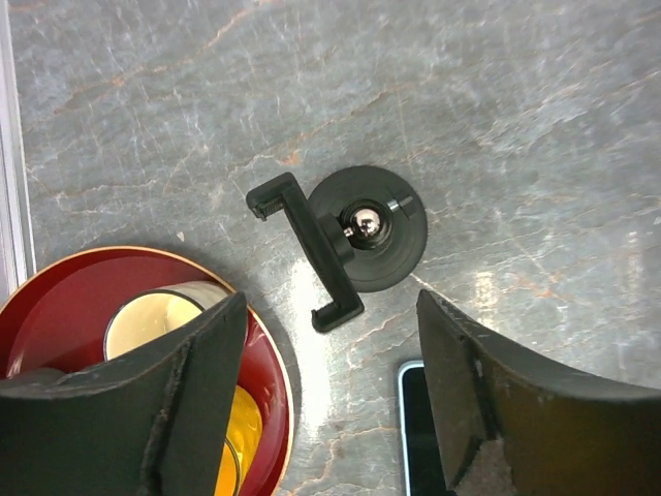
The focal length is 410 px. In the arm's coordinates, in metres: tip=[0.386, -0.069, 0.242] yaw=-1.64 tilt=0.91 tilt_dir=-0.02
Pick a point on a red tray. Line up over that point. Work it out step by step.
Red tray: pixel (54, 320)
Spot straight below the gripper: (336, 294)
Offset right in the image ≈ -0.286 m
Offset up in the image ≈ -0.042 m
Image right, in the arm's axes = (cos(yaw), sin(yaw)) = (cos(-1.64), sin(-1.64)) = (-0.069, -0.998)
Image up, in the arm's axes = (-sin(yaw), cos(yaw)) = (0.998, -0.069)
Move = offset right · image right + offset up · image up = -0.286 · (-0.069, -0.998) + (-0.042) · (0.998, -0.069) = (-0.022, 0.288) m
Target = tip + move = (0.386, -0.069) + (-0.022, 0.288) = (0.364, 0.219) m
Length of the move = √((-0.022)² + 0.288²) = 0.289 m
Lined up before the move (within 0.02 m)? 0.289 ≥ 0.02, so no
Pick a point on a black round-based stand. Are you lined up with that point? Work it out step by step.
Black round-based stand: pixel (377, 209)
Spot straight below the gripper: (336, 294)
Offset right in the image ≈ 0.019 m
Offset up in the image ≈ 0.038 m
Image right, in the arm's axes = (cos(yaw), sin(yaw)) = (cos(-1.64), sin(-1.64)) = (-0.069, -0.998)
Image up, in the arm's axes = (-sin(yaw), cos(yaw)) = (0.998, -0.069)
Move = offset right · image right + offset up · image up = 0.019 · (-0.069, -0.998) + 0.038 · (0.998, -0.069) = (0.037, -0.022) m
Target = tip + move = (0.386, -0.069) + (0.037, -0.022) = (0.423, -0.091) m
Length of the move = √(0.037² + (-0.022)²) = 0.043 m
Lined up (within 0.02 m)? 0.043 ≥ 0.02, so no
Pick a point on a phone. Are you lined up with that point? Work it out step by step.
Phone: pixel (423, 470)
Spot straight below the gripper: (336, 294)
Offset right in the image ≈ 0.065 m
Offset up in the image ≈ -0.175 m
Image right, in the arm's axes = (cos(yaw), sin(yaw)) = (cos(-1.64), sin(-1.64)) = (-0.069, -0.998)
Image up, in the arm's axes = (-sin(yaw), cos(yaw)) = (0.998, -0.069)
Move = offset right · image right + offset up · image up = 0.065 · (-0.069, -0.998) + (-0.175) · (0.998, -0.069) = (-0.179, -0.053) m
Target = tip + move = (0.386, -0.069) + (-0.179, -0.053) = (0.207, -0.122) m
Length of the move = √((-0.179)² + (-0.053)²) = 0.187 m
Lined up (within 0.02 m)? 0.187 ≥ 0.02, so no
